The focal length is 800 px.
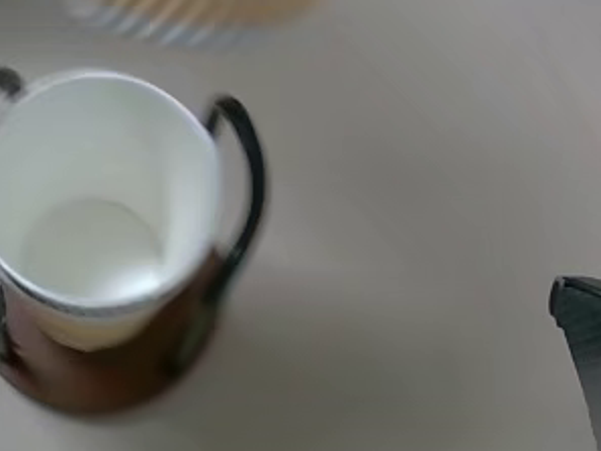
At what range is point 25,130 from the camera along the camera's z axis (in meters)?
0.233

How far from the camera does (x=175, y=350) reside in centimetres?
31.4

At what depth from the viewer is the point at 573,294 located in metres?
0.104

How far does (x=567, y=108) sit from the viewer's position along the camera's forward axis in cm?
43.5

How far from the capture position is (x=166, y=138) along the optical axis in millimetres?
246
